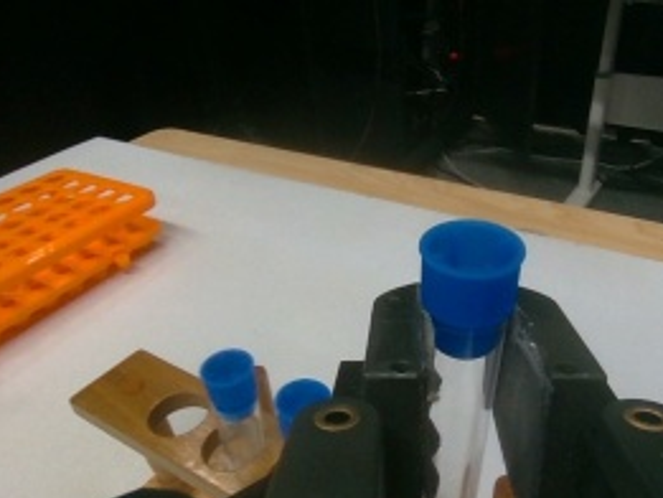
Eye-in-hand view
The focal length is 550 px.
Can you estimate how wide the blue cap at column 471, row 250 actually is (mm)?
12mm.
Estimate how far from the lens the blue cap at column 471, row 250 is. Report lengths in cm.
7.4cm.
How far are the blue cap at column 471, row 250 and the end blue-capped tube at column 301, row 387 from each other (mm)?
102mm.
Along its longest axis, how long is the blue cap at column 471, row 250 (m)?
0.019m.
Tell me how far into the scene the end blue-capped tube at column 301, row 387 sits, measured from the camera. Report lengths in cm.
16.2cm.
